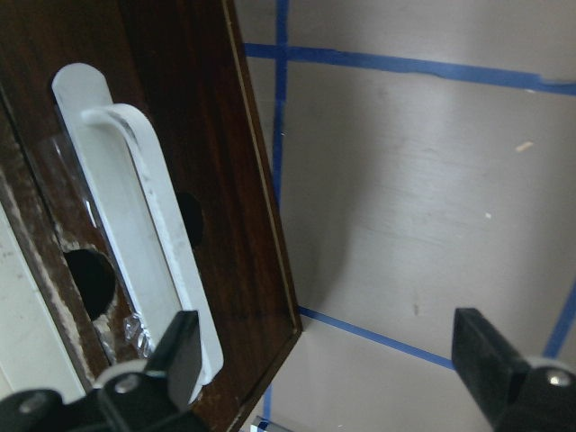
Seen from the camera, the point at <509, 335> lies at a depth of 33.2cm.
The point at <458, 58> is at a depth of 27.0cm.
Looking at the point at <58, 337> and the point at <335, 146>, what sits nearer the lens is the point at <58, 337>.
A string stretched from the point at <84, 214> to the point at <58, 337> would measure 6.0cm.
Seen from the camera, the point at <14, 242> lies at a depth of 18.6cm.
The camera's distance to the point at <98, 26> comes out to 21.6cm.
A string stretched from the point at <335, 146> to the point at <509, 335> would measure 20.3cm.
